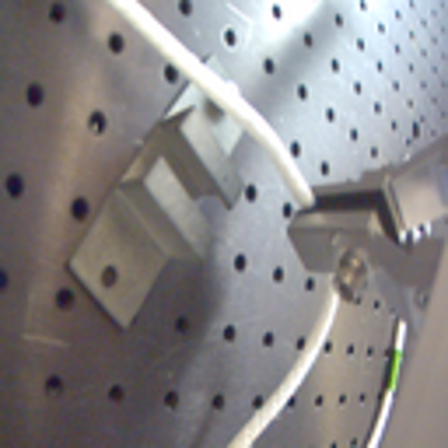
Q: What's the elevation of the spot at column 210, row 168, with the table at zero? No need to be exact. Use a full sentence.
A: The spot at column 210, row 168 is 3 cm above the table.
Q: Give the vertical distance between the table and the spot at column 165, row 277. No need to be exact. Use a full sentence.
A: Relative to the table, the height of the spot at column 165, row 277 is 0 cm.
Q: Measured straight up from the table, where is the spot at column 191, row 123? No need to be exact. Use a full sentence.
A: Measured up from the table, the spot at column 191, row 123 is at 3 cm.
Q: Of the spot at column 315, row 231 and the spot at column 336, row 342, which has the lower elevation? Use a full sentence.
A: The one that's lower is the spot at column 336, row 342.
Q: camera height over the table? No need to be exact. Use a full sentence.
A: The lens's height over the table is 13 cm.
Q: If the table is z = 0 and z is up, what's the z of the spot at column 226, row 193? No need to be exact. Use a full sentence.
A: The spot at column 226, row 193 is 3 cm above the table.
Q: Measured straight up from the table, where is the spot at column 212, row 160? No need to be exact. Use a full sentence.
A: The spot at column 212, row 160 is 3 cm above the table.
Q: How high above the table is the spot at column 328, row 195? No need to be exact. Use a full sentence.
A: Measured up from the table, the spot at column 328, row 195 is at 4 cm.
